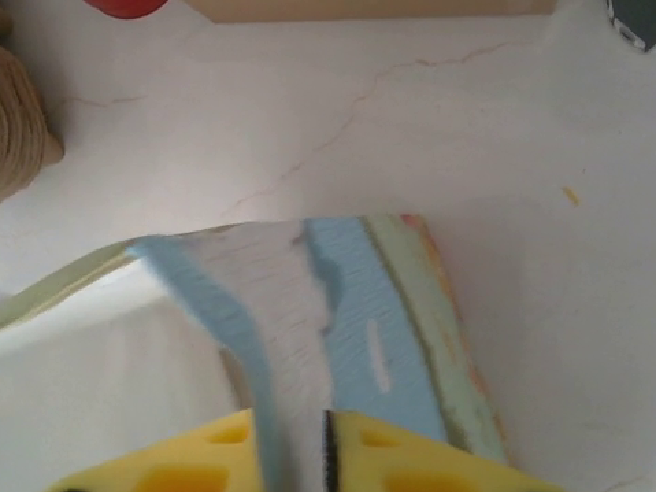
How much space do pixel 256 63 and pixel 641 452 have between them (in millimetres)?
315

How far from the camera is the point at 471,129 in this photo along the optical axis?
309 mm

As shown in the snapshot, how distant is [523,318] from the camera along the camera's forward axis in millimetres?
308

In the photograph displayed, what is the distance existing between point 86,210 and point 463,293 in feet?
0.877

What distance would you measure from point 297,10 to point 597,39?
164 mm

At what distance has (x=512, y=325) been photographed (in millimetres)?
310

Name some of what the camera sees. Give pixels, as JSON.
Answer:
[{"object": "paper bag", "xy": [375, 325]}]

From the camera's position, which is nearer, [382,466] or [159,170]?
[382,466]

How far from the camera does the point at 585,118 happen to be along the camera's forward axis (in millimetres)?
294

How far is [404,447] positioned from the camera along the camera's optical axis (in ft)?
0.252

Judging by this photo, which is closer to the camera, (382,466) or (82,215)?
(382,466)

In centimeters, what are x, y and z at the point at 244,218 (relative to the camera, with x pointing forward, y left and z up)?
(34.8, 5.5, 1.8)

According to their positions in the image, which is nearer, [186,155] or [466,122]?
[466,122]

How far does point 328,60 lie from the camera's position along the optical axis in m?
0.328

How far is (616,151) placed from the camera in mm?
291

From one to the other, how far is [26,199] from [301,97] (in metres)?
0.230

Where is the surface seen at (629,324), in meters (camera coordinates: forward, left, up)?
(0.294, -0.160, -0.042)

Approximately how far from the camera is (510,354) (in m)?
0.311
